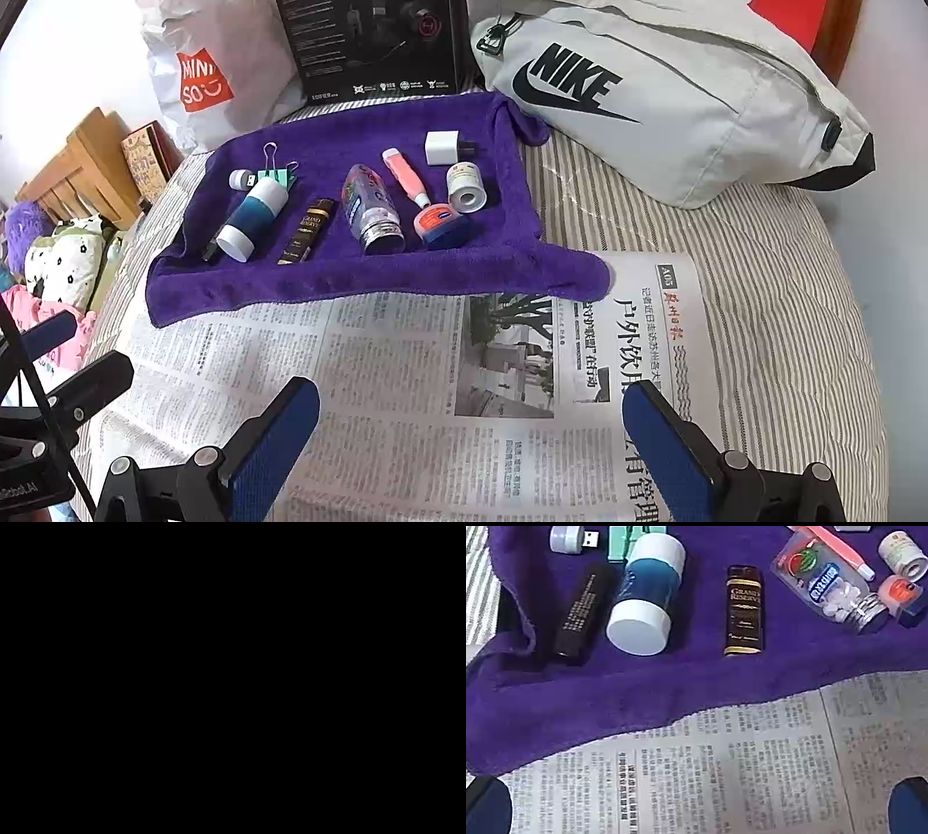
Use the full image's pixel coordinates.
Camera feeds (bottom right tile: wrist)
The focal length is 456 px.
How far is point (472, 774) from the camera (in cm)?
22.1
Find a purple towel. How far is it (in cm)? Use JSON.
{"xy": [744, 670], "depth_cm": 23.5}
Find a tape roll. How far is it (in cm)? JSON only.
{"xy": [904, 555], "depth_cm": 30.2}
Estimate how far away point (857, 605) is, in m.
0.267
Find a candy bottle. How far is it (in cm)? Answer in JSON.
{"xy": [830, 585], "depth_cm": 27.6}
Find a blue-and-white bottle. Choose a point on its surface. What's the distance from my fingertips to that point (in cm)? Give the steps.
Where the fingertips would meet: pixel (699, 769), depth ≈ 13.1 cm
Blue-and-white bottle: pixel (645, 592), depth ≈ 25.7 cm
Ahead = object depth - fingertip depth = 25.7 - 13.1 = 12.6 cm
Right of the fingertips ≈ -3.2 cm
Down from the fingertips ≈ -6.8 cm
Distance = √(ahead² + right² + down²) = √(12.6² + (-3.2)² + (-6.8)²) = 14.7 cm
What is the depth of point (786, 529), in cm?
34.8
